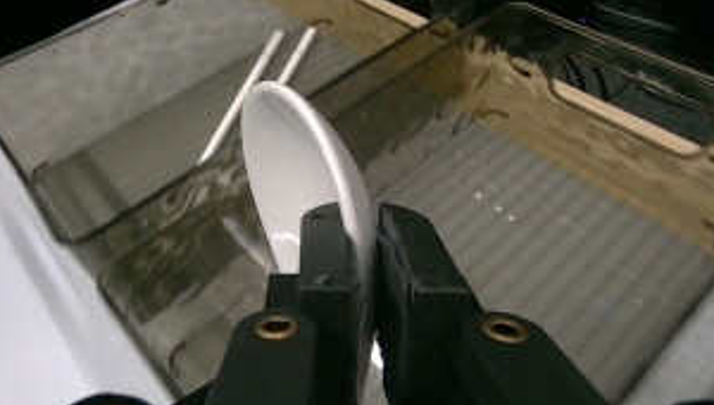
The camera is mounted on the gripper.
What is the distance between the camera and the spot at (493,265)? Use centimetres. 27.2 centimetres.
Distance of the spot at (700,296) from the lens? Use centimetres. 26.1 centimetres.
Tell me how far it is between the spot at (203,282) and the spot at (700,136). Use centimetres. 25.4 centimetres.
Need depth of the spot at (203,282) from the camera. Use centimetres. 26.0 centimetres.
